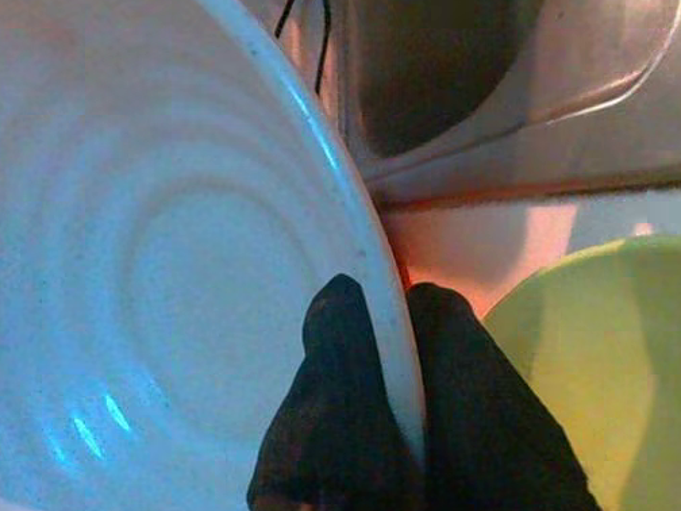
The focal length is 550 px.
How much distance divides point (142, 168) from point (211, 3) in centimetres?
7.6

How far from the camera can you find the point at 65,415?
0.164 m

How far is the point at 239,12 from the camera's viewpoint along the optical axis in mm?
64

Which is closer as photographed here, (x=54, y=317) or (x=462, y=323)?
(x=462, y=323)

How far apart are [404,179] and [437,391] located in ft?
0.776

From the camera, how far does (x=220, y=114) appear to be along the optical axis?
0.108 m

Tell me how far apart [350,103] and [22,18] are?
0.385 metres

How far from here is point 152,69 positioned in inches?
4.22

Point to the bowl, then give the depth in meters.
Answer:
(142, 280), 0.150 meters

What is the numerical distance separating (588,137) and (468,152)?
0.079 metres

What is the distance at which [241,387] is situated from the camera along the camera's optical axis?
0.470 feet

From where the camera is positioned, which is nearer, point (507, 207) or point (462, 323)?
point (462, 323)

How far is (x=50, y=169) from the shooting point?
13.9cm

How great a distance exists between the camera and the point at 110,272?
0.152m

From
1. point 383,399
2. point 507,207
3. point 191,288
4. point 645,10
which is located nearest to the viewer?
point 383,399

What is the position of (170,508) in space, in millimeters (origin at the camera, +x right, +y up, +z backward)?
(-48, -71, -153)

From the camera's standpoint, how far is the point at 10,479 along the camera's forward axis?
162mm

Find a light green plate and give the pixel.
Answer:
(615, 388)

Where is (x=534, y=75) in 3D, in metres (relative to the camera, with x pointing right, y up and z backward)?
(0.056, 0.052, -0.158)
